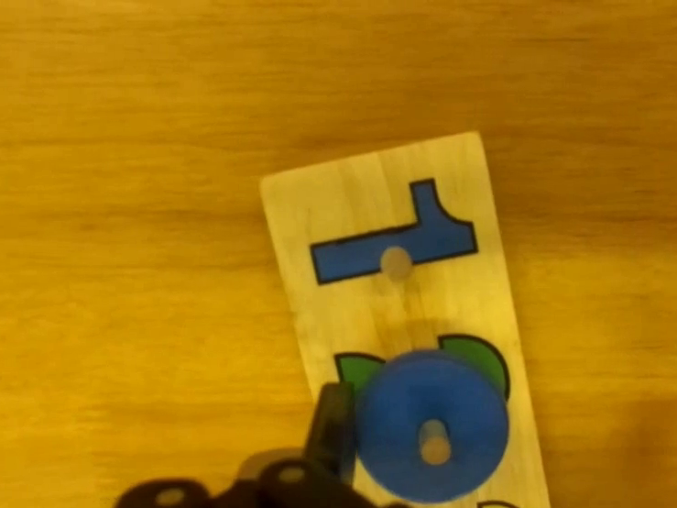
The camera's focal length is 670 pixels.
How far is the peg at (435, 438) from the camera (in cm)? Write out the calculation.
Physical size ~ 1.0 cm
Edges: (435, 420), (435, 465)
Size in pixels = 465 - 420 = 45 px
Depth = focal length * physical size / size in pixels = 670 * 1.0 / 45 = 14.9 cm
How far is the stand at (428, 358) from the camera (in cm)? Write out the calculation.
Physical size ~ 5.7 cm
Edges: (308, 382), (521, 340)
Size in pixels = sqrt((521 - 308)**2 + (382 - 340)**2) = 217 px
Depth = focal length * physical size / size in pixels = 670 * 5.7 / 217 = 17.6 cm
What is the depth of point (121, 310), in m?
0.173
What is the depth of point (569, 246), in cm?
17.6
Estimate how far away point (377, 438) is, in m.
0.156
